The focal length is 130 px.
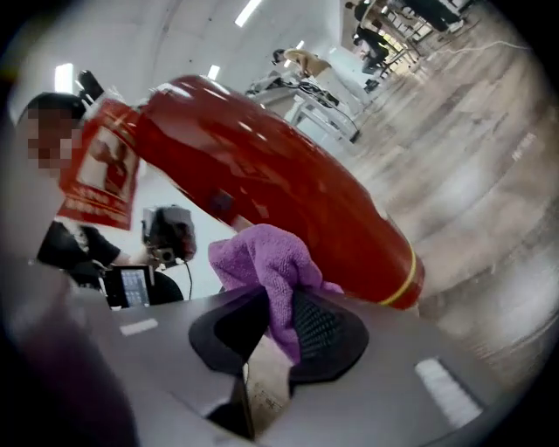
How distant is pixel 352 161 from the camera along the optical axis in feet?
2.198

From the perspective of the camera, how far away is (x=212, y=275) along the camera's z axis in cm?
200.6

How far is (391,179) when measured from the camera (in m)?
0.306

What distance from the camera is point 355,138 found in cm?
89.5

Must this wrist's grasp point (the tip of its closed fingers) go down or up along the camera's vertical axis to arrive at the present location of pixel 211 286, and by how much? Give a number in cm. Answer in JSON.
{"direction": "down", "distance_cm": 105.7}

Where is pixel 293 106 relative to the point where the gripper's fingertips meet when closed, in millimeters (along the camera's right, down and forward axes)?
(100, -1079, 857)

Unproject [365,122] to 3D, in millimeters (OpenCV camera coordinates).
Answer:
(759, -895, 924)

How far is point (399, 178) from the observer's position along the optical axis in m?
0.279

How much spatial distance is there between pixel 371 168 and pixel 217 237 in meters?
2.620

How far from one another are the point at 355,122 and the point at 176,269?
3336 mm

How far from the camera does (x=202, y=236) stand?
2264 millimetres

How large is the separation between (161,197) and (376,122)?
3471mm

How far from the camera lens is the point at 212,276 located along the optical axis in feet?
6.559

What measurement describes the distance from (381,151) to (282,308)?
0.648m

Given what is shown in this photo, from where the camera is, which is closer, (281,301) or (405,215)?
(281,301)

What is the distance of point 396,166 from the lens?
309 millimetres

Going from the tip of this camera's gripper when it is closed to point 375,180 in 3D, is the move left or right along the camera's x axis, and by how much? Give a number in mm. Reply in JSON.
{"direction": "right", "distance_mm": 318}

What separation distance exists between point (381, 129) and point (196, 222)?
292.8 centimetres

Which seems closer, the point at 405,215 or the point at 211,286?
the point at 405,215

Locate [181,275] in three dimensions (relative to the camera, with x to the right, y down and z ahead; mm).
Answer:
(-1633, 892, 1723)

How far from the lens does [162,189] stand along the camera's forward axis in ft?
7.250

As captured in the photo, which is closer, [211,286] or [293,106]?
[293,106]

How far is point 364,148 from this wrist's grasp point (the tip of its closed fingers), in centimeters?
82.1

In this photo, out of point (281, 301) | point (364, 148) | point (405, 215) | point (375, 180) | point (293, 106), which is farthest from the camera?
point (293, 106)

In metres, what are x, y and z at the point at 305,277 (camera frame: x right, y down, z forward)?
(0.018, 0.044, 0.097)

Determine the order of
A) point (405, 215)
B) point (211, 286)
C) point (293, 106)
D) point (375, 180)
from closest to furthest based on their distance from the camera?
point (405, 215) → point (375, 180) → point (293, 106) → point (211, 286)

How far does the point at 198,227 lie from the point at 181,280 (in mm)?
1034
